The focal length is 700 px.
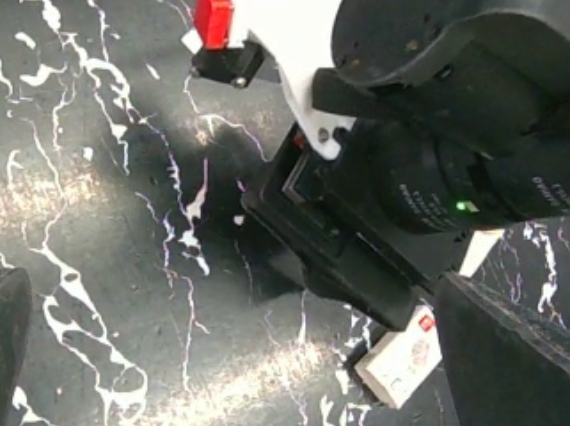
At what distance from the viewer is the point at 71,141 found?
0.362 m

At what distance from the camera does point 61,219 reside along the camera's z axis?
355 millimetres

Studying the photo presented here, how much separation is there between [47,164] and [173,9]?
0.377 ft

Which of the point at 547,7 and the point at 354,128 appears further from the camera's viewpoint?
the point at 354,128

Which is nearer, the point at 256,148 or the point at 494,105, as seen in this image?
the point at 494,105

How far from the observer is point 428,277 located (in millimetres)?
301

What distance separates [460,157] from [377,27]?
72mm

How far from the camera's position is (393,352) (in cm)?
40.1

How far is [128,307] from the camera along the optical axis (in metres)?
0.363

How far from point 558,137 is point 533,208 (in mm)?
42

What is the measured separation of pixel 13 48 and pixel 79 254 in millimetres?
114

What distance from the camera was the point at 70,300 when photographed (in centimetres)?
35.2

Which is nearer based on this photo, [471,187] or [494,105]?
[494,105]

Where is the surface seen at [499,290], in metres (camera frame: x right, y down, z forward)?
(0.138, 0.050, 0.458)

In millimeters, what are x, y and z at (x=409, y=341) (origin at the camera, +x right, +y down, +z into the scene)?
(71, 74, 406)

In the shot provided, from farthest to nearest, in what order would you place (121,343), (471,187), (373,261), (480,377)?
1. (121,343)
2. (373,261)
3. (471,187)
4. (480,377)

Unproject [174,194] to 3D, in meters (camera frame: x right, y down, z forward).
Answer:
(-0.061, -0.010, 0.380)

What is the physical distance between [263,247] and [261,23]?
6.75 inches

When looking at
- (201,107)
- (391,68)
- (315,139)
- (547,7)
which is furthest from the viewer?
(201,107)

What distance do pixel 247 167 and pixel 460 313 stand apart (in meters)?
0.273

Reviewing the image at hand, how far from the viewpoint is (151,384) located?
363mm

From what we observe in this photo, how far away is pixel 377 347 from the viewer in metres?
0.411

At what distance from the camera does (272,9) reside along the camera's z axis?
25.3 centimetres
